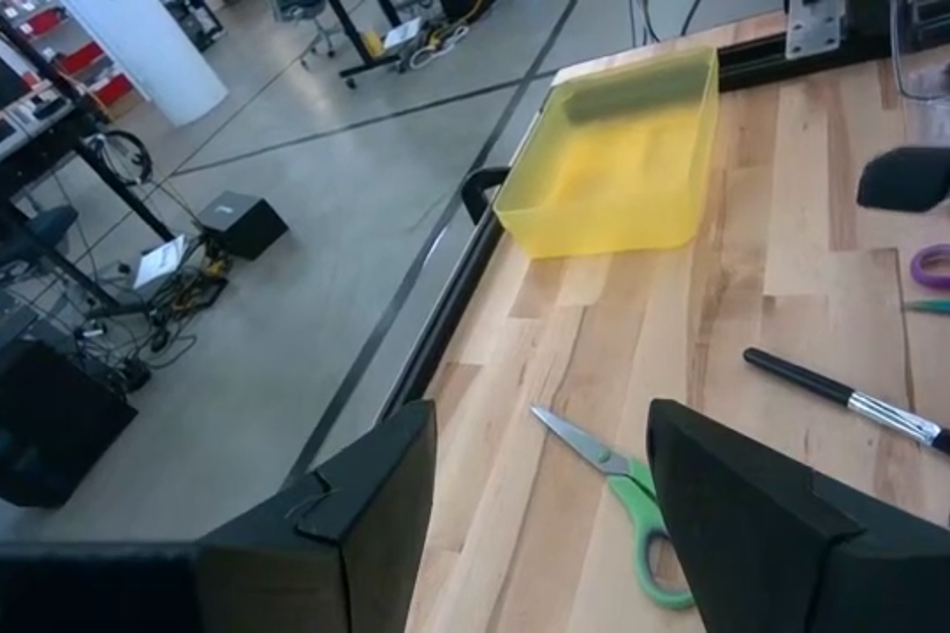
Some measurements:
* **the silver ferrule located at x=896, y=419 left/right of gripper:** Right
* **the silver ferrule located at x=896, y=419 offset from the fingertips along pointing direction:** 18.8 cm
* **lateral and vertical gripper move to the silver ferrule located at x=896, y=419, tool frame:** 22.0 cm to the right and 10.7 cm down
